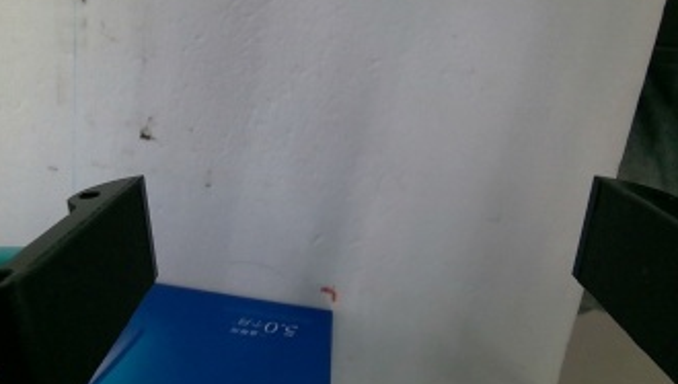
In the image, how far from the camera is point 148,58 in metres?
0.229

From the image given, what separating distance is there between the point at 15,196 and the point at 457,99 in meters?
0.252

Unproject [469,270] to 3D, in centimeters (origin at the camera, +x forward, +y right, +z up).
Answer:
(26.1, 7.5, -4.5)

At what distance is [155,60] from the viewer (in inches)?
9.05

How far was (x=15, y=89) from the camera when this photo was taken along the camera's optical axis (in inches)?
9.13

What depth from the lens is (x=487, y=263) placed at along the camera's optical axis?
261 mm

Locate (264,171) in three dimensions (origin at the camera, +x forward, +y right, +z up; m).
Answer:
(0.245, -0.042, 0.011)

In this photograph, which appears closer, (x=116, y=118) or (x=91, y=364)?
(x=91, y=364)

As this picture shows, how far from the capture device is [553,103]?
0.786 ft

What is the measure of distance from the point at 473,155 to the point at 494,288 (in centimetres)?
8.1

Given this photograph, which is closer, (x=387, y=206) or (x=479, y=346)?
(x=387, y=206)

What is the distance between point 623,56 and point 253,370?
0.242 meters

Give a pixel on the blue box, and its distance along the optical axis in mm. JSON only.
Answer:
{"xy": [218, 358], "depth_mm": 204}

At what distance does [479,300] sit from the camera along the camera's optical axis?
0.873 ft

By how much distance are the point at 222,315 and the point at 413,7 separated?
19.0cm

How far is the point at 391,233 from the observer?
0.255 metres

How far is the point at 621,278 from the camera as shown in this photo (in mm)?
89

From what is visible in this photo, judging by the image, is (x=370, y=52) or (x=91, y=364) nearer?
(x=91, y=364)
